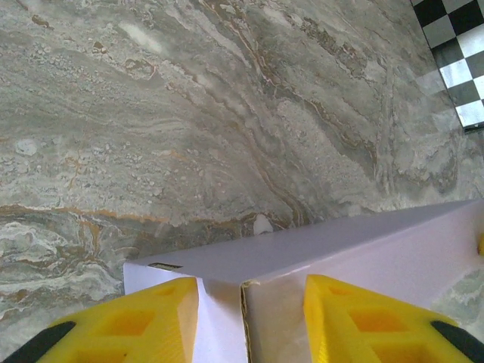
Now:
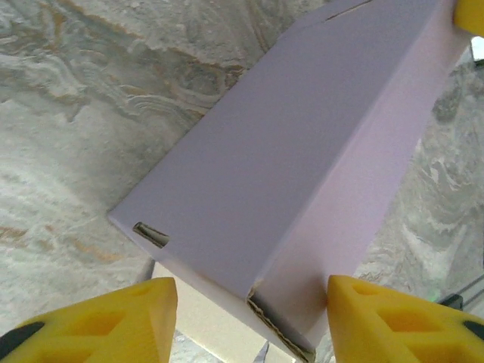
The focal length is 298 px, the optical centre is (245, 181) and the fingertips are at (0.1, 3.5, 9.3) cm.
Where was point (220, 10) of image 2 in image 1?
[230, 170]
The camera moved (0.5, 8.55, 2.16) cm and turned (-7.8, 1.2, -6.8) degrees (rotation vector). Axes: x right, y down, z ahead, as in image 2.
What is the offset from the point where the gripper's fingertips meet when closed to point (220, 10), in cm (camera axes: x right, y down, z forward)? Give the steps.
In image 1: (230, 170)
Lens distortion: small
Corrected for the turn = (230, 170) rotated by (7.8, -1.2, 6.8) degrees = (227, 127)
Disparity in y = 127 - 10 = 117 px
Pixels from centre = 127 - 181 = -54 px
Depth = (focal length × move down - pixels from centre × move ahead) / disparity = (298 × 8.55 - (-54) × 2.16) / 117 = (2547.9 - (-116.64)) / 117 = 2664.54 / 117 = 22.8 cm
Right of the camera = (x - centre x) × depth / focal length = (220 - 245) × 22.8 / 298 = -1.9 cm
Down from the camera = (y - centre y) × depth / focal length = (10 - 181) × 22.8 / 298 = -13.1 cm
From the fingertips = (right, down, depth) - fingertips = (-1.9, -13.1, 22.8) - (0.1, 3.5, 9.3) = (-2.0, -16.6, 13.5) cm
Would closing now pinch that exact spot? no
